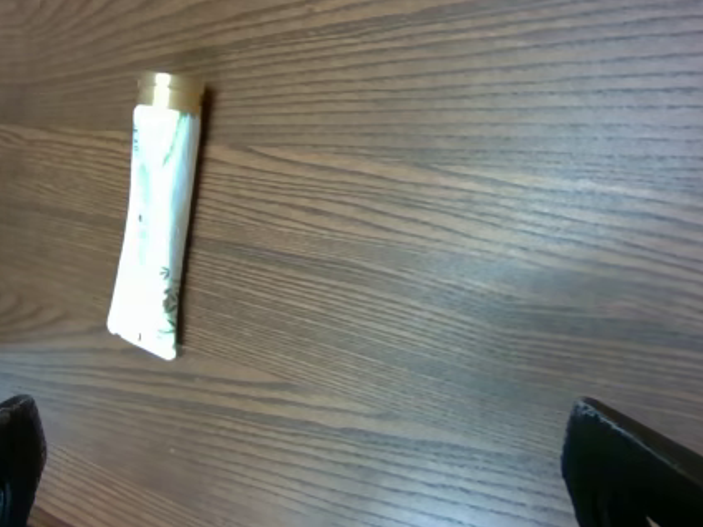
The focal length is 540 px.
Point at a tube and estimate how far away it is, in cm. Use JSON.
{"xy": [166, 116], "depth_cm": 38.7}
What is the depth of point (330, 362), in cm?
37.0
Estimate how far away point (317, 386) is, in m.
0.37
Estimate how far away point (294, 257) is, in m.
0.39
